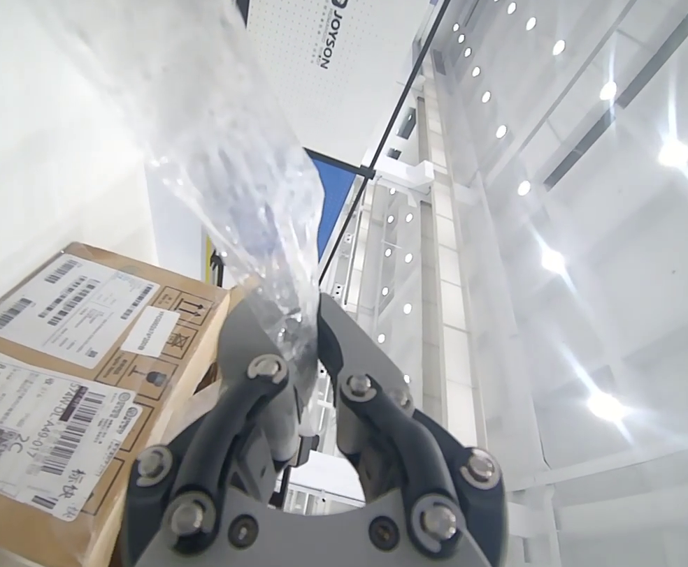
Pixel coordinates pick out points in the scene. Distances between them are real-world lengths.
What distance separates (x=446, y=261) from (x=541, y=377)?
2533 mm

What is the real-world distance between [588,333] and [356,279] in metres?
4.512

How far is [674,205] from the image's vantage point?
11.933ft

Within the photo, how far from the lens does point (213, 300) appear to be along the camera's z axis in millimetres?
304

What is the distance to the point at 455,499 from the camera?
0.211ft

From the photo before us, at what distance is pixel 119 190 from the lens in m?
0.353

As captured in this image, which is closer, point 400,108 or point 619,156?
point 400,108

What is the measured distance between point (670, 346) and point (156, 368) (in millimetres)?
4910

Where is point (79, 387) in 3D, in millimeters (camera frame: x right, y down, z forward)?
(-184, 73, 209)

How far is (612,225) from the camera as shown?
4.330 meters

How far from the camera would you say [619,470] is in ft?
12.451

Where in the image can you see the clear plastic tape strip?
[249, 158]

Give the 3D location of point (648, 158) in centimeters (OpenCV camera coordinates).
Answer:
(349.4, -143.4, 393.1)

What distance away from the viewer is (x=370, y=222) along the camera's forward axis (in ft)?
27.158

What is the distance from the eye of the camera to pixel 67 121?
0.249 m

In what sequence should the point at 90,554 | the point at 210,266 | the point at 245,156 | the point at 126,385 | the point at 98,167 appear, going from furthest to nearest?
the point at 210,266
the point at 98,167
the point at 126,385
the point at 90,554
the point at 245,156

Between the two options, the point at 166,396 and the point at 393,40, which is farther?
the point at 393,40

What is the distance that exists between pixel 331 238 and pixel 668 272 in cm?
364.6
